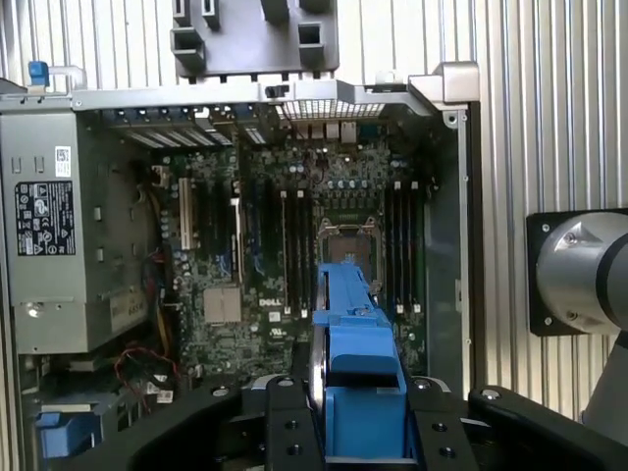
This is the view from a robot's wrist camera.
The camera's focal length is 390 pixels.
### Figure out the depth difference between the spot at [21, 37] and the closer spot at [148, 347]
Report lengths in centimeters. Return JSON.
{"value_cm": 6.7}

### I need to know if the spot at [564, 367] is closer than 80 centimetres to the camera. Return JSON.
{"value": true}

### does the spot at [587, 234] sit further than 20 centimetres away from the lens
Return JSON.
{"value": true}

